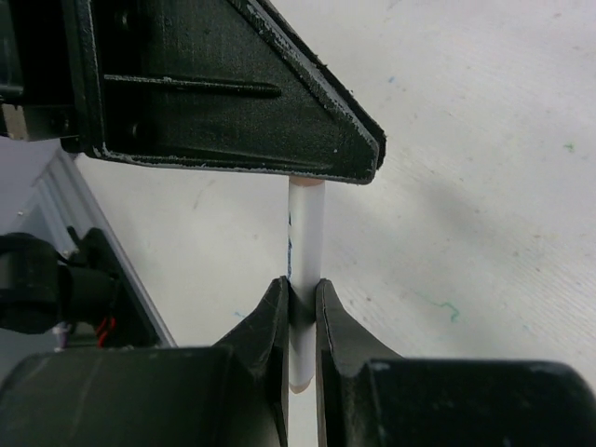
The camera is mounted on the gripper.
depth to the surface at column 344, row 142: 0.10 meters
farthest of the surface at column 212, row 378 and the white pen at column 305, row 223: the white pen at column 305, row 223
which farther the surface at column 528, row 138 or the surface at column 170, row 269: the surface at column 170, row 269
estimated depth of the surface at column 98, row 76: 0.10 meters
